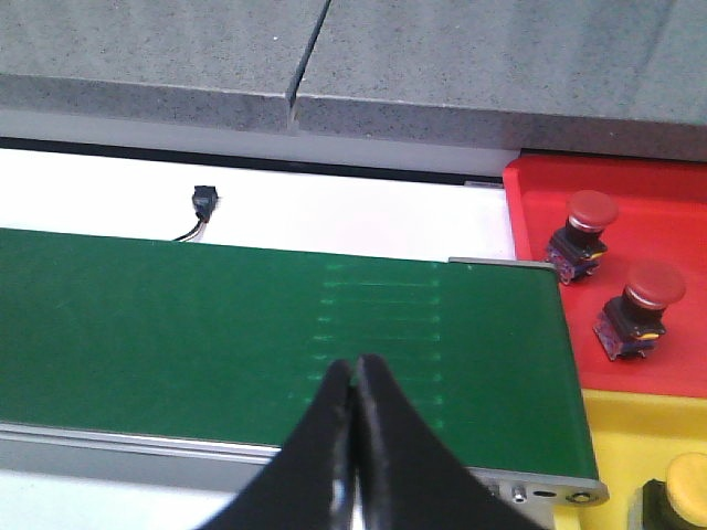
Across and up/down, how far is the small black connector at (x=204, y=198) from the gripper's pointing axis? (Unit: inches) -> Left: 5.7 inches, down: 2.5 inches
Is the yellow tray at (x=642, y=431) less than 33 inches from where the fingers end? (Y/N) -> Y
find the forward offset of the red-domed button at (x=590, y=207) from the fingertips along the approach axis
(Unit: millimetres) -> ~309 millimetres
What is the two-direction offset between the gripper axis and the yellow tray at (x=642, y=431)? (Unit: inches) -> Right: 7.6 inches, down: 6.8 inches
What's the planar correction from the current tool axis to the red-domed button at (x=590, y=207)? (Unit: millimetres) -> Right: 179 millimetres, down: 44 millimetres
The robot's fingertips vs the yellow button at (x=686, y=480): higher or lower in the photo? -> Higher
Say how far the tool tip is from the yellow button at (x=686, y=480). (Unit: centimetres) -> ~25.0 centimetres
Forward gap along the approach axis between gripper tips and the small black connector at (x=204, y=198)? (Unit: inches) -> ~16.0 inches
